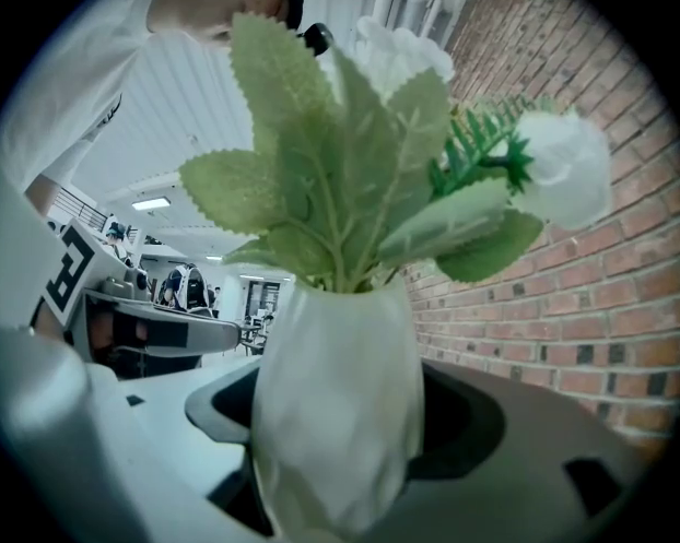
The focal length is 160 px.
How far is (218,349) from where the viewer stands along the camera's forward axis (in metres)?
0.11

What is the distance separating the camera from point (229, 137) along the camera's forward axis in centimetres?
143.9

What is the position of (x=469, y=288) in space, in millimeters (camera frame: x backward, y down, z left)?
(-523, 64, -482)

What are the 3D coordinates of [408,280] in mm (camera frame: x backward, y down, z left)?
(-1002, 55, -433)

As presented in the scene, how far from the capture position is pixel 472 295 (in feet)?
1.65

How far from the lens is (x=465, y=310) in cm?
52.9

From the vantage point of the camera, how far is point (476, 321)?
18.40 inches

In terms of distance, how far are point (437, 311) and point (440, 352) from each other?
0.18m

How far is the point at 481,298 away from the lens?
46.1cm

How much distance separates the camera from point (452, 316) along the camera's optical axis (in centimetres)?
59.4

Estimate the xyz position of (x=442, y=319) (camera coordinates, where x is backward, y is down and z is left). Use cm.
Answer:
(-64.9, 21.1, -45.2)

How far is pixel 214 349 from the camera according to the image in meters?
0.11

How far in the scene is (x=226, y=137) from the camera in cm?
143.3
